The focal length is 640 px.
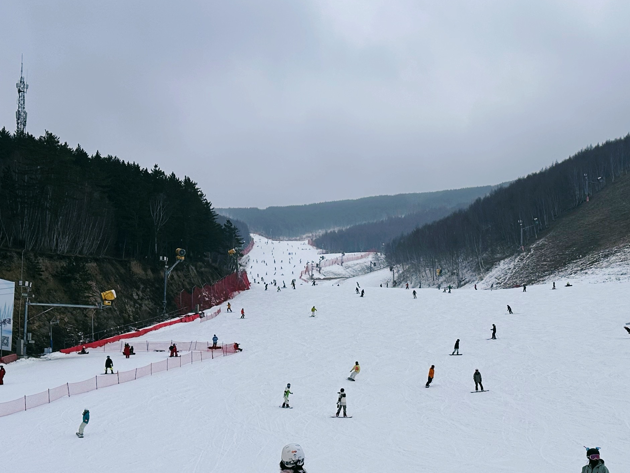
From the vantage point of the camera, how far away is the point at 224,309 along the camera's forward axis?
6579 centimetres

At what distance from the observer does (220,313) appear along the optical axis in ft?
208

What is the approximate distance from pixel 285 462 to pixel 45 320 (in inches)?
2305

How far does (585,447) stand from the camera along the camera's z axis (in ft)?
61.7

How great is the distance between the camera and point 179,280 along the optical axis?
8239 cm

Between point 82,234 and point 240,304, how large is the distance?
21174 millimetres

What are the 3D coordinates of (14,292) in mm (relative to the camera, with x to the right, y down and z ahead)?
(-23898, 5003, 55135)

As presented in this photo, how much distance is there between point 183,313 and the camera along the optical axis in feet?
223

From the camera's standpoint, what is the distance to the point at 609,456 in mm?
17191

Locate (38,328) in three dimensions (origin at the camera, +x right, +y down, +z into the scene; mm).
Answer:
(-23639, 8406, 58461)

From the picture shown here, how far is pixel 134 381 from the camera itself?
34307 mm

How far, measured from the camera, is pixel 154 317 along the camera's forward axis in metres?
70.9

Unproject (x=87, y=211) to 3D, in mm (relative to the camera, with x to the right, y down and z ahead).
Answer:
(-25743, -2160, 79184)

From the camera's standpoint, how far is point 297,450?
5.97m
